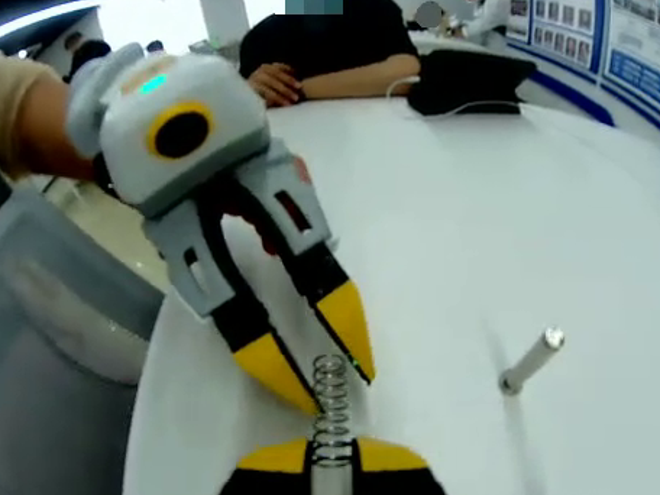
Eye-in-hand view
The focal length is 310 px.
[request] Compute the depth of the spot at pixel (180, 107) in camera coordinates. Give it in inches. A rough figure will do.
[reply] About 4 inches.
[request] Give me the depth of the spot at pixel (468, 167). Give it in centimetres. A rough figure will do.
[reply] The depth is 32 centimetres.
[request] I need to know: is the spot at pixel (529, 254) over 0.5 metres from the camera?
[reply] No
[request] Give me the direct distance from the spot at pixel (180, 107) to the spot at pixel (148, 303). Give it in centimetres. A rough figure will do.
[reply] They're about 19 centimetres apart.
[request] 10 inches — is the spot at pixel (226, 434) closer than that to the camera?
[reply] Yes
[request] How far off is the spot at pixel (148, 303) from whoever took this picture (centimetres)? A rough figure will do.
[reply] Maybe 22 centimetres.
